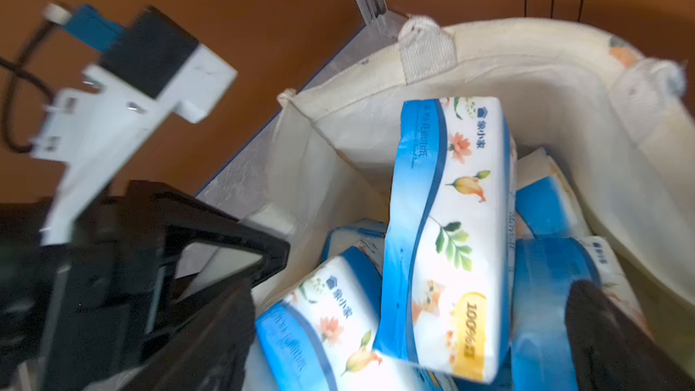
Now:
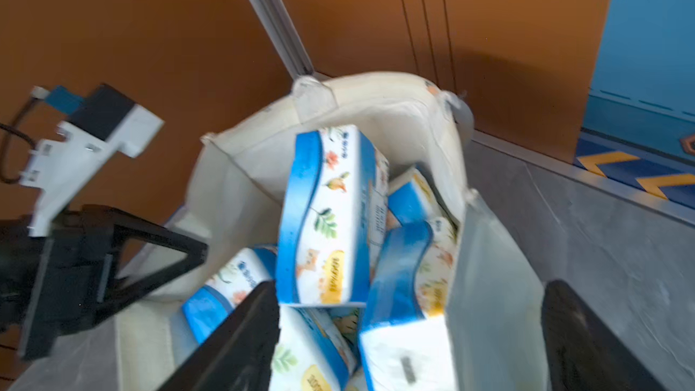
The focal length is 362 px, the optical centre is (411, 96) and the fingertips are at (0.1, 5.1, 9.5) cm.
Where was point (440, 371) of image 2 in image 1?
out of view
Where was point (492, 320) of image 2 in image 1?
out of view
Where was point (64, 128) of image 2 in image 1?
[95, 74]
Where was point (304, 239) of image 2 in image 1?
[421, 264]
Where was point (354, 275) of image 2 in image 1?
[500, 335]
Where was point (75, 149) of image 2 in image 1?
[112, 108]
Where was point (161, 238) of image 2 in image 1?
[232, 239]
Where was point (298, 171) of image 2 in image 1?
[409, 156]
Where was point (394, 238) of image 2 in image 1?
[532, 259]
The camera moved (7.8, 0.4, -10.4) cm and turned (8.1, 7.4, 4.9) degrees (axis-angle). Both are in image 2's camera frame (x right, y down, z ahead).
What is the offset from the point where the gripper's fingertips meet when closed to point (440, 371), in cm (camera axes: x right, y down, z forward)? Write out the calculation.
Same point in image 1: out of view, so can't triangulate
Estimated depth: about 22.6 cm
Right of the camera: about 1.8 cm
Down from the camera: about 16.1 cm
Offset = (right, down, depth) - fingertips = (1.8, 16.1, 22.6) - (0.1, 5.1, 9.5) = (1.7, 11.0, 13.1) cm
Is that point where the fingertips would close? no
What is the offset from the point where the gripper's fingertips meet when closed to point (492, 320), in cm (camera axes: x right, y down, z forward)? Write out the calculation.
Same point in image 1: out of view, so can't triangulate
Estimated depth: about 23.2 cm
Right of the camera: about 5.2 cm
Down from the camera: about 13.4 cm
Offset = (right, down, depth) - fingertips = (5.2, 13.4, 23.2) - (0.1, 5.1, 9.5) = (5.1, 8.3, 13.7) cm
Is that point where the fingertips would close? no
